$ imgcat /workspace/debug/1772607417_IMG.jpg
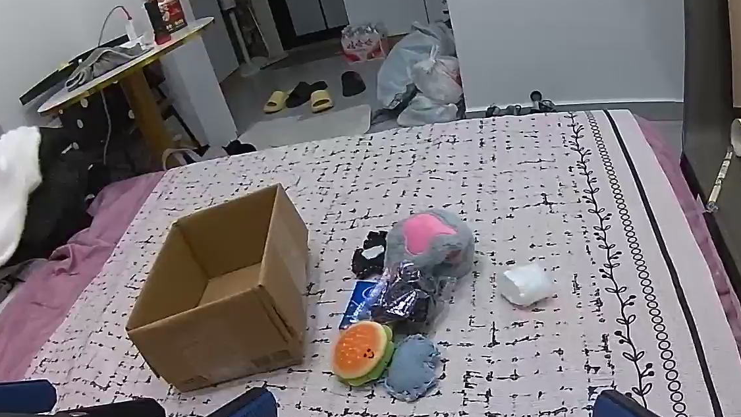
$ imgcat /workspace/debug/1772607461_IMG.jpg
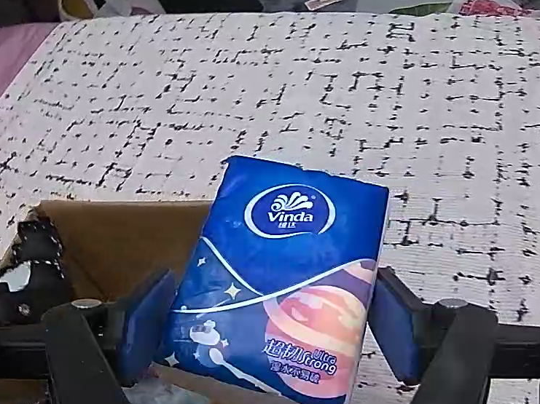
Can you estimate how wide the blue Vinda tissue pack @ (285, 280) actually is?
44 millimeters.
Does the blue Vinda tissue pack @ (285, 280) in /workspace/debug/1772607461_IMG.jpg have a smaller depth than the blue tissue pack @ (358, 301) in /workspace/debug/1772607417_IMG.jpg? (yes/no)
Yes.
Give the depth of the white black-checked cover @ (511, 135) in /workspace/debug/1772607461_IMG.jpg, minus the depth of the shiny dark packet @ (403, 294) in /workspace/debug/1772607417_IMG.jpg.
-74 millimeters.
